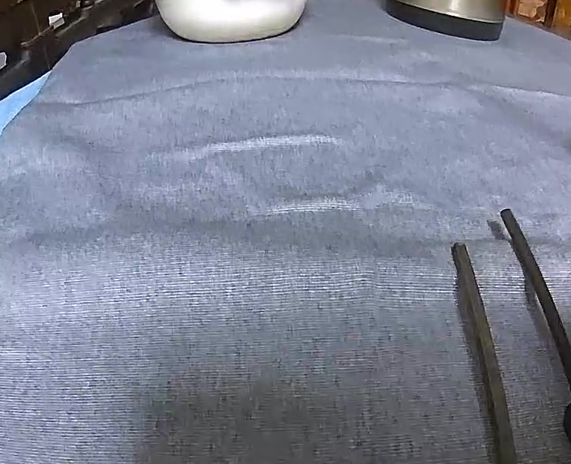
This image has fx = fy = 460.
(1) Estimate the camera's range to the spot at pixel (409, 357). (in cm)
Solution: 17.2 cm
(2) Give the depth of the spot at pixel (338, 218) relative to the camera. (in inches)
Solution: 9.1 in
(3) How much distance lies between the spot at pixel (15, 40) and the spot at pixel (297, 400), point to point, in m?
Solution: 0.478 m
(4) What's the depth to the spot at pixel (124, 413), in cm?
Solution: 15.4 cm
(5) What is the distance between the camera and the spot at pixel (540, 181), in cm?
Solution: 27.3 cm
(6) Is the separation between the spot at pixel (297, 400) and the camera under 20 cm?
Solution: yes
